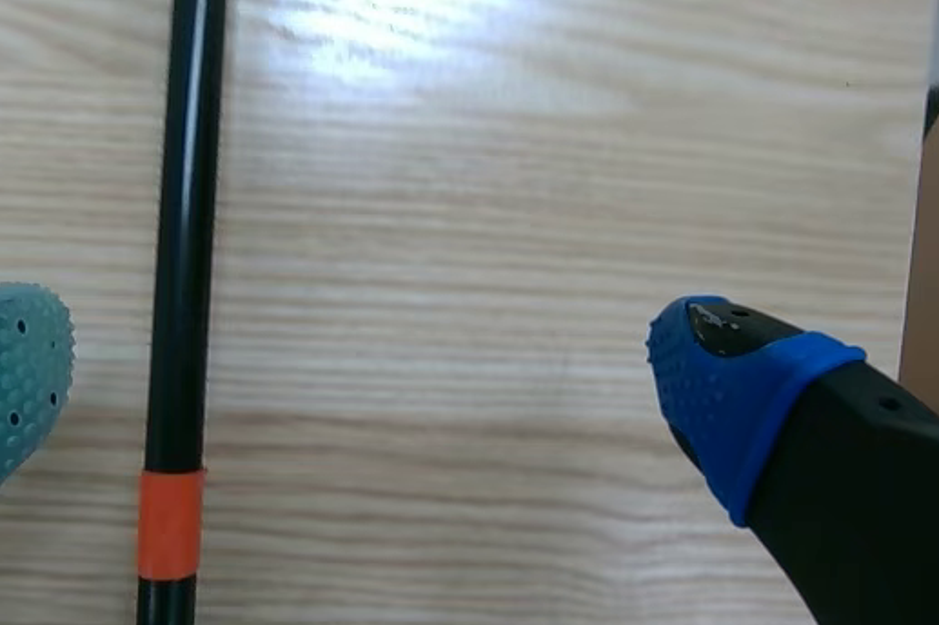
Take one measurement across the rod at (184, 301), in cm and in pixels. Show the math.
True span: about 1.1 cm
Edge pixels: (155, 300), (209, 302)
Span in pixels = sqrt((209 - 155)^2 + (302 - 300)^2) = 54 px
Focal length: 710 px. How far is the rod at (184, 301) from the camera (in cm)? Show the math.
Distance = focal length * true span / span in pixels = 710 * 1.1 / 54 = 14.5 cm
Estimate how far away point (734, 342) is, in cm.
9.3
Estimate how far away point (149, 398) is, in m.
0.148
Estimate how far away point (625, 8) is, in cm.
17.2
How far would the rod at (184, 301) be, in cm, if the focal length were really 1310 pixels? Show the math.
Distance = focal length * true span / span in pixels = 1310 * 1.1 / 54 = 26.7 cm
